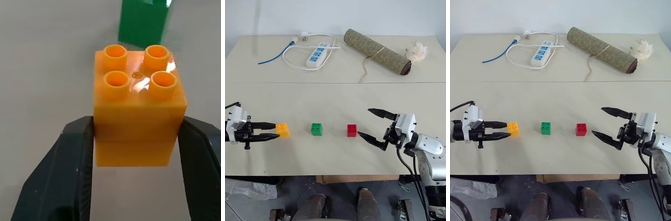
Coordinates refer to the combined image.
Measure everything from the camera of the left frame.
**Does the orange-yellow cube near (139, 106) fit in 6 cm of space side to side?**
Yes

